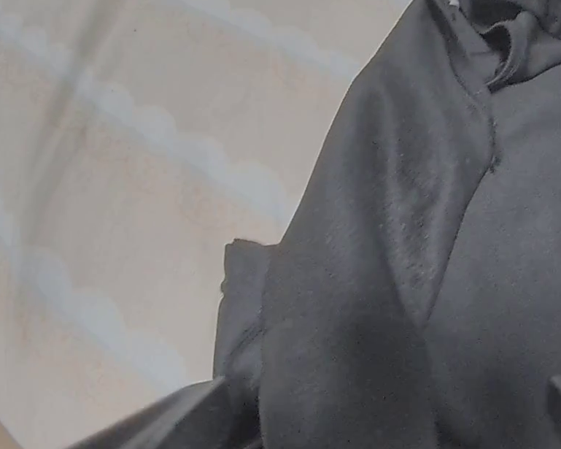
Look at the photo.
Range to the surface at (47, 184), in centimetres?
16.1 cm
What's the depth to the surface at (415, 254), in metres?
0.133 m
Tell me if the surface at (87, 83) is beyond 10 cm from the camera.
Yes
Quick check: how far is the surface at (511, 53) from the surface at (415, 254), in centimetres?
12.4 cm
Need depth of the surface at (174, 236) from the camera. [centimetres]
15.1 cm
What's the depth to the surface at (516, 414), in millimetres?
113 mm
